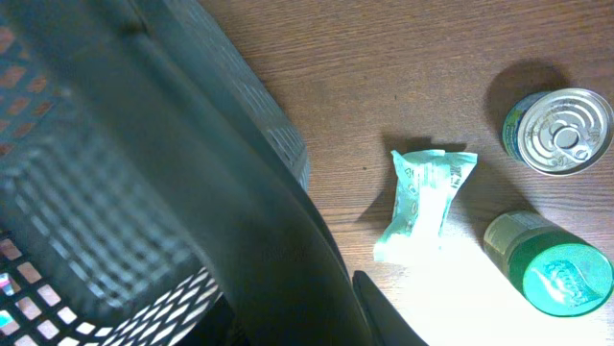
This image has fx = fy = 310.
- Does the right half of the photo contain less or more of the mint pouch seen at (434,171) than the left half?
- more
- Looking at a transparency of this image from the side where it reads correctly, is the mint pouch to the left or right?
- right
